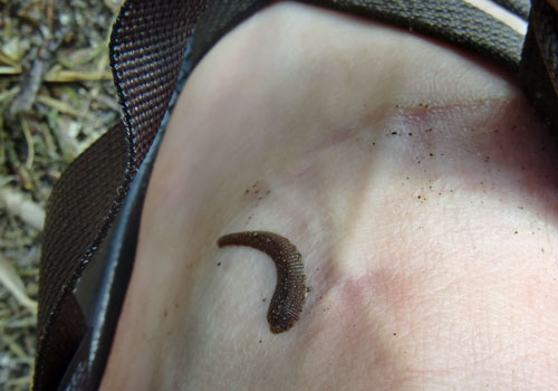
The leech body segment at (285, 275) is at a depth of 0.15 metres.
